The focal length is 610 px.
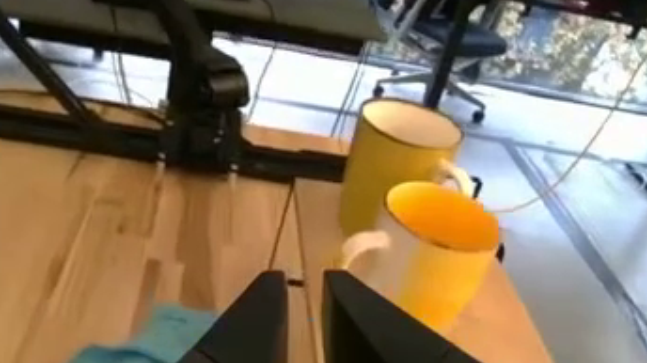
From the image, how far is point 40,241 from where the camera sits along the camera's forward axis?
686 millimetres

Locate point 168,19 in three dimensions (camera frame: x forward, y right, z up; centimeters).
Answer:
(87.9, -22.8, 23.7)

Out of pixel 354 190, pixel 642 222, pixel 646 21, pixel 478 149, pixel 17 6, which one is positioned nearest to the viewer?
pixel 354 190

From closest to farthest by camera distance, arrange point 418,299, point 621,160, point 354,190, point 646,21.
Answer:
point 418,299
point 354,190
point 646,21
point 621,160

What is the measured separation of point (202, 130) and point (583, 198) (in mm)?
2868

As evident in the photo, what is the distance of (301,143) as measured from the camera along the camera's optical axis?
3.501ft

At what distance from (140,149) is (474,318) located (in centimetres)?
56.6

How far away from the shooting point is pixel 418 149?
0.518 metres

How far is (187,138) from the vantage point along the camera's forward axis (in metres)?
0.902

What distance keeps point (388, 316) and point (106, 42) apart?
121.0cm

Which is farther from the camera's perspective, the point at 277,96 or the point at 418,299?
the point at 277,96

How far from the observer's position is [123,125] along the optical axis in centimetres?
93.9

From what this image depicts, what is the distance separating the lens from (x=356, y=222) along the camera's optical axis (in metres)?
0.579

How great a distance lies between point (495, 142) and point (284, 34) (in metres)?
2.716

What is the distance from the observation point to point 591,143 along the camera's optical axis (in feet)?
13.043

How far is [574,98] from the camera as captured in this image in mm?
4472

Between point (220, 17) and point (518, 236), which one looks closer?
point (220, 17)

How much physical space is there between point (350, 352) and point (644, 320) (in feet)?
9.031

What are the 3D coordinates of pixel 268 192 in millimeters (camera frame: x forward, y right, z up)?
(908, -85, -17)

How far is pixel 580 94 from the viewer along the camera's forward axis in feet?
14.637

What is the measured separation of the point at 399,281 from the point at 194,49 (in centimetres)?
55.3

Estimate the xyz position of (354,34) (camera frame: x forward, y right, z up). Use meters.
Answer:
(1.238, 0.058, 0.292)

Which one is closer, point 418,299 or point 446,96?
point 418,299
